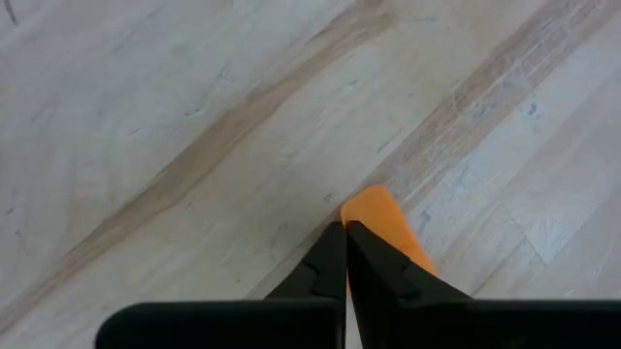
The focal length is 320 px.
Q1. Tell me how far into the scene the point at (x=222, y=64) sits, measured from the camera. Measure in inches.
A1. 3.4 in

Q2. Tell me how far into the scene the point at (x=371, y=256) sits, measured from the camera. Measure in inches.
A2. 3.1 in

Q3. Tell me how far into the scene the point at (x=92, y=106) sits, measured from the camera. Measure in inches.
A3. 3.2 in

Q4. Tell me how far into the scene the point at (x=35, y=60) sits, measured from the camera. Measure in inches.
A4. 3.0 in

Q5. Tell me how far into the scene the point at (x=434, y=90) sits, measured from the camera. Measure in inches.
A5. 4.2 in

